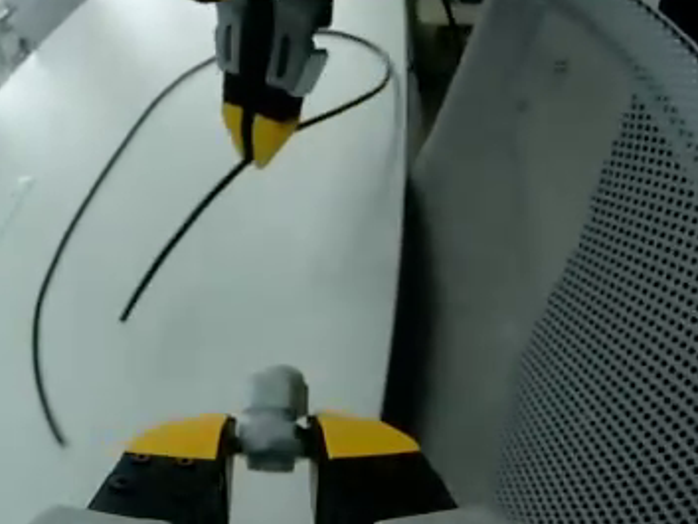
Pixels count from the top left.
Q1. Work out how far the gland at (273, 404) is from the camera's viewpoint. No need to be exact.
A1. Looks like 12 centimetres.

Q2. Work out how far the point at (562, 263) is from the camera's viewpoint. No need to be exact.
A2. Looks like 18 centimetres.

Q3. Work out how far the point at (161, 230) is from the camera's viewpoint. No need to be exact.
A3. Looks like 40 centimetres.

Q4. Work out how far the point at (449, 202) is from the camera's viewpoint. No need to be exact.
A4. Looks like 30 centimetres.

